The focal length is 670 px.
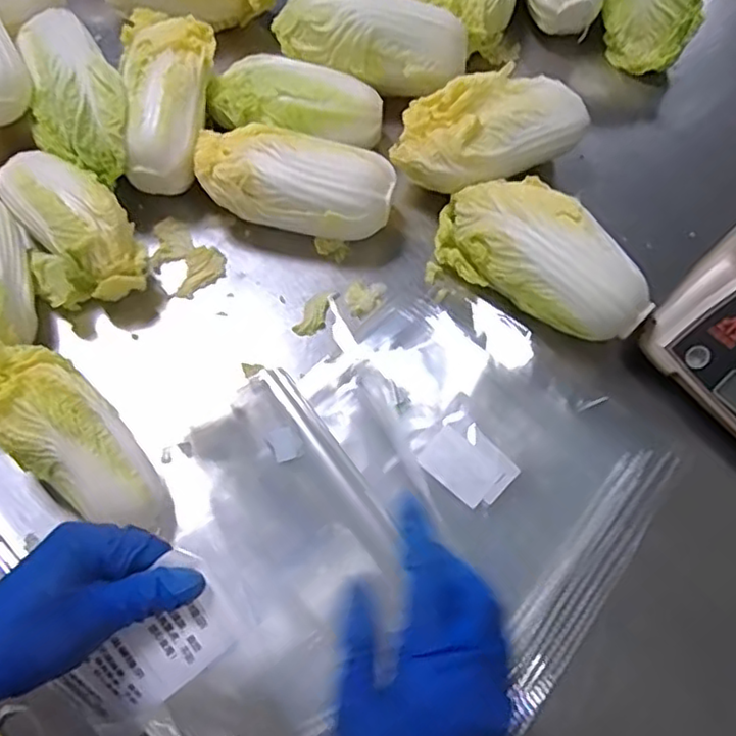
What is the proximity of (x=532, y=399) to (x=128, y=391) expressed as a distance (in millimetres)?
352

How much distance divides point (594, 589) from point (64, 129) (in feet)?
1.95

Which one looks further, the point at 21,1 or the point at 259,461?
the point at 21,1

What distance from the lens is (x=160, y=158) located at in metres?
0.60

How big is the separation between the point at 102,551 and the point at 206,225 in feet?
1.25

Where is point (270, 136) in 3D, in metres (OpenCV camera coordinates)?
(-0.089, -0.210, 0.603)

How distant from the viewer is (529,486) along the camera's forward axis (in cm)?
54.0

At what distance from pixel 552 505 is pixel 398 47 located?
460 millimetres

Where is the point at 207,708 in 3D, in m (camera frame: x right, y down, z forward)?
(-0.123, 0.262, 0.518)

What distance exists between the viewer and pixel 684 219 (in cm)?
68.7

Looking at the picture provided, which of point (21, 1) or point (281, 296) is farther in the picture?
point (21, 1)

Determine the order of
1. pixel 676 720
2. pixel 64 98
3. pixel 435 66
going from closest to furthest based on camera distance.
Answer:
pixel 676 720
pixel 64 98
pixel 435 66

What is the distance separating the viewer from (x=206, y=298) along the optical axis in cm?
62.0

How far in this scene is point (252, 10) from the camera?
728mm

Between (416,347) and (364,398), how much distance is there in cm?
6.4

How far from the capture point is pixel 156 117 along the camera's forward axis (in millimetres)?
598

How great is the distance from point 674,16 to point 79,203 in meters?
0.65

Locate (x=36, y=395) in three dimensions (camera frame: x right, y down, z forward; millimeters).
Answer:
(-234, 19, 473)

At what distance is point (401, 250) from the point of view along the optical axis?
654mm

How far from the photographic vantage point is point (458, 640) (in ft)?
1.01

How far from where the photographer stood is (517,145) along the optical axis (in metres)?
0.62

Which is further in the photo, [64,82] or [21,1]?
[21,1]

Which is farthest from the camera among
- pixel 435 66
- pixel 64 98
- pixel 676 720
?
pixel 435 66
